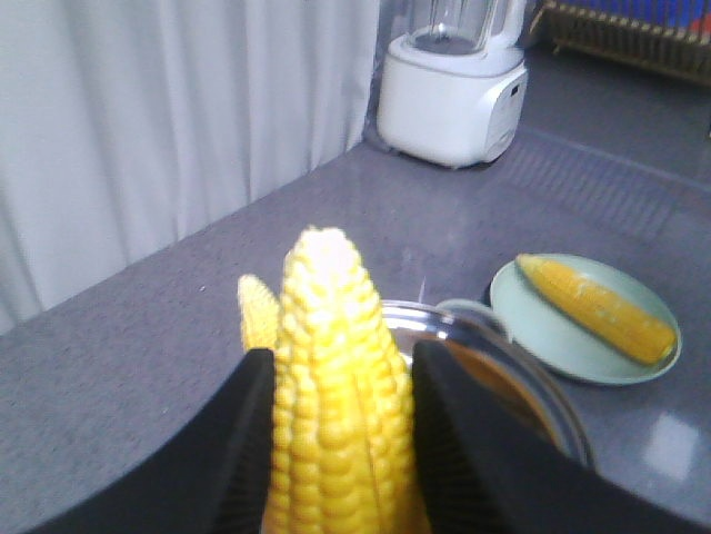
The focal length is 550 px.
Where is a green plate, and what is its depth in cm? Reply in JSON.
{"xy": [561, 344], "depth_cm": 61.4}
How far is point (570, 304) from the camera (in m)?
0.615
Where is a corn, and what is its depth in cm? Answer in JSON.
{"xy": [636, 333], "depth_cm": 57.7}
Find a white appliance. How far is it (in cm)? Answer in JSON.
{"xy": [456, 77], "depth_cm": 80.4}
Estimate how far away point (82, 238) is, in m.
0.597
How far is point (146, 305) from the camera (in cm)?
62.3
